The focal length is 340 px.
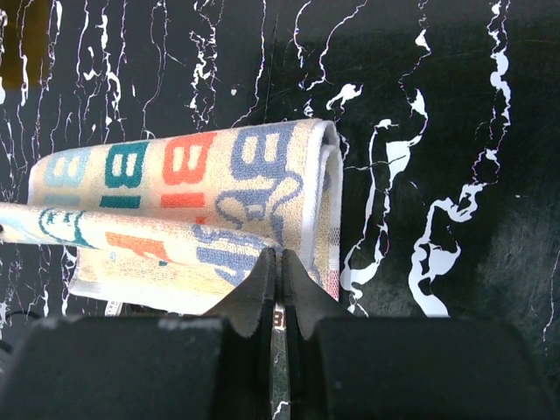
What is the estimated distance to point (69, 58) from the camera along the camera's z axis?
0.322 meters

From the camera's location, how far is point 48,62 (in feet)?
1.106

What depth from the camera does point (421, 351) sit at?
0.032 m

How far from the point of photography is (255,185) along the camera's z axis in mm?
191

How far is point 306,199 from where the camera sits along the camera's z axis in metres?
0.172

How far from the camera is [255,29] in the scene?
0.753 feet

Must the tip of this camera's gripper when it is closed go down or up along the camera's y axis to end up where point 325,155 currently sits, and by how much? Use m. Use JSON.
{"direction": "up", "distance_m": 0.050}

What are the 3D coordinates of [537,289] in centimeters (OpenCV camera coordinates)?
(12.4, 3.7, 16.5)

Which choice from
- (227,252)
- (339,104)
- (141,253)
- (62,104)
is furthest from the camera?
(62,104)

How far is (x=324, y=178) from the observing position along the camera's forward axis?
19.1 cm

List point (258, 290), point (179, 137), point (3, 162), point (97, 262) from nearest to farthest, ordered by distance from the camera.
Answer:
point (258, 290) < point (179, 137) < point (97, 262) < point (3, 162)

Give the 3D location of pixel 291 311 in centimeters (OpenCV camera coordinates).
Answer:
(0.2, 2.4, 8.3)

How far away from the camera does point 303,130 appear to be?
0.178m

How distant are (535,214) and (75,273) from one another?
327mm

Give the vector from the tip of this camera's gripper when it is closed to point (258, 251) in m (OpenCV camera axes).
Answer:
(-0.009, -0.003, 0.001)

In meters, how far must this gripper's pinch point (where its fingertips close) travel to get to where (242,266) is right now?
0.019

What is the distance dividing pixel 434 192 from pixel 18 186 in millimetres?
418

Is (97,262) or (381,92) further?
(97,262)

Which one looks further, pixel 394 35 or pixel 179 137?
pixel 179 137

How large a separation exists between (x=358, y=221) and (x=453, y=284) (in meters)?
0.061

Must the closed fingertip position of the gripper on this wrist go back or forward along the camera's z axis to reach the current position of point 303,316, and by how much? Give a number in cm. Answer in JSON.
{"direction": "back", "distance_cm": 7.1}

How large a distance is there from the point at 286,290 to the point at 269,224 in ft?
0.280

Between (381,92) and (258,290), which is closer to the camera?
(258,290)

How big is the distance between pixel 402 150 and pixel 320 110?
5.6 cm

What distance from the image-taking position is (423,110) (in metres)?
0.185

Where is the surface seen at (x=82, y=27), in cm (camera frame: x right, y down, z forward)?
(-18.4, -17.1, 31.1)

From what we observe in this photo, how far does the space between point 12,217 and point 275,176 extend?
0.182 m
